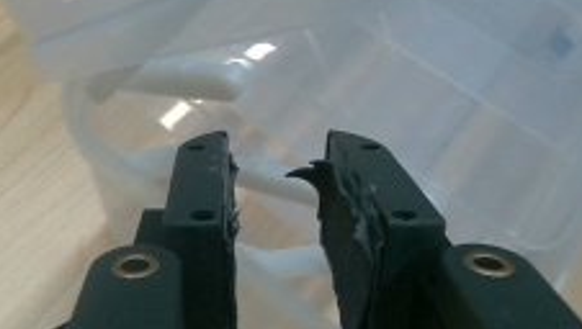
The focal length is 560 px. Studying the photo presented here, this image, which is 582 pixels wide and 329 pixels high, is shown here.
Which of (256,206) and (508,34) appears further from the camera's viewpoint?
(508,34)

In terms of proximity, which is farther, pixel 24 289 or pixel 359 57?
pixel 359 57

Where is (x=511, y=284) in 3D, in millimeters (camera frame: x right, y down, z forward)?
(28, 16, 75)

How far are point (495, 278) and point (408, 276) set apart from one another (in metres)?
0.014

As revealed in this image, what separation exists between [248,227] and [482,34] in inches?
9.05

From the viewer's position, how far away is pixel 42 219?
0.280 m

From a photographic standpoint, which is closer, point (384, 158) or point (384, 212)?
point (384, 212)

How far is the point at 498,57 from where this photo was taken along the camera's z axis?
1.313ft

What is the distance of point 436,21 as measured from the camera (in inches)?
16.17

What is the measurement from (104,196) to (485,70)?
269 mm

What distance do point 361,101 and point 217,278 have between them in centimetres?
28.6

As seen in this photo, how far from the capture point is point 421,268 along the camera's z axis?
8.6 cm

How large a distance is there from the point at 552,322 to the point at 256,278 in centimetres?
12.2

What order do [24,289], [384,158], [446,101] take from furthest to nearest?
[446,101] → [24,289] → [384,158]

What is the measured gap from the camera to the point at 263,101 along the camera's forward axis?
34.6 centimetres

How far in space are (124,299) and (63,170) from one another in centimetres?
25.3

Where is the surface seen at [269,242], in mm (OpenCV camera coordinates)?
(-12, 42, 295)

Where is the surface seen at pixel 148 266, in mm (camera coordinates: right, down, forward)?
(-20, 14, 76)

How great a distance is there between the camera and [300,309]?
175mm

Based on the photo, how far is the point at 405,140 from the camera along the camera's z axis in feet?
1.144

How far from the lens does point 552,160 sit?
1.175ft

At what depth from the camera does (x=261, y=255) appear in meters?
0.187

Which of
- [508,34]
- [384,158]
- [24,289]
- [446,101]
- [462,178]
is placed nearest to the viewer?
[384,158]
